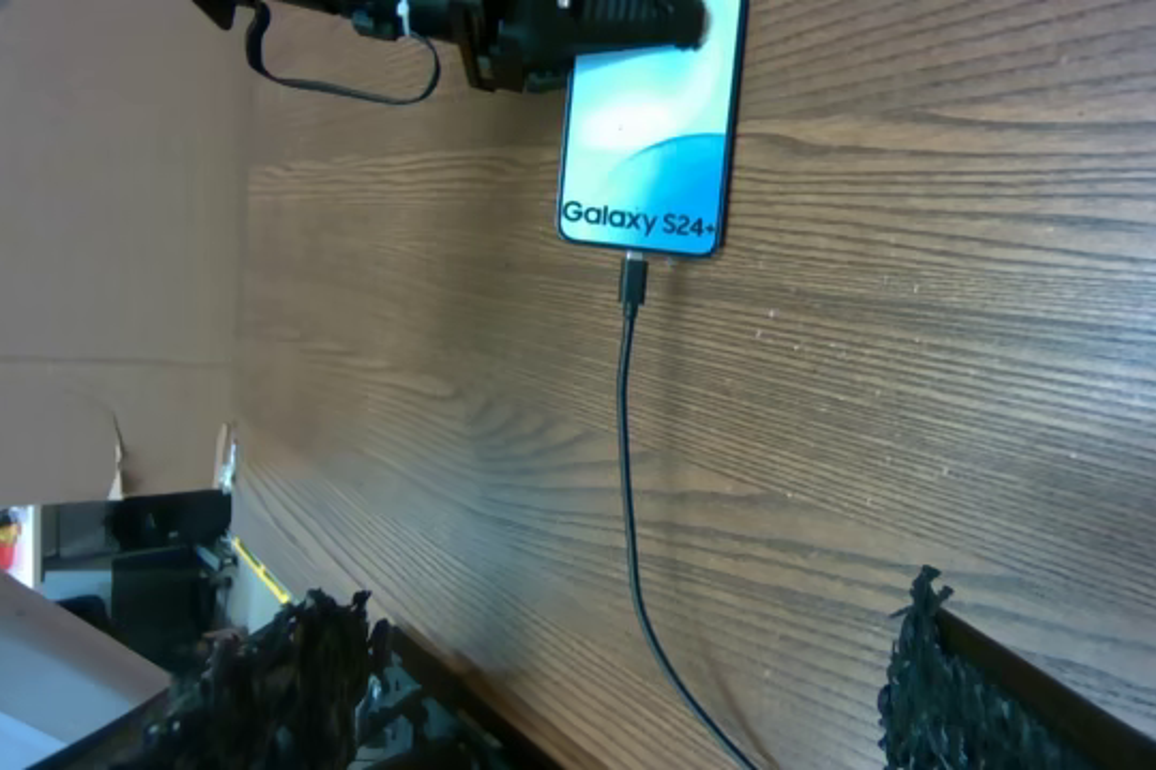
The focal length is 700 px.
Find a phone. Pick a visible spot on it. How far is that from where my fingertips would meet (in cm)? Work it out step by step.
Where the fingertips would meet: at (634, 636), depth ≈ 9.5 cm
Phone: at (653, 95), depth ≈ 32.4 cm
Forward = object depth − fingertip depth = 32.4 − 9.5 = 22.9 cm
Right of the fingertips ≈ 0.9 cm
Down from the fingertips ≈ -16.9 cm
Straight-line distance = √(forward² + right² + down²) = √(22.9² + 0.9² + (-16.9)²) = 28.5 cm
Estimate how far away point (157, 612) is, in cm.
282.6
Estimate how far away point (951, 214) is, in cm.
25.7
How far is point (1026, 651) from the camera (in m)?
0.241
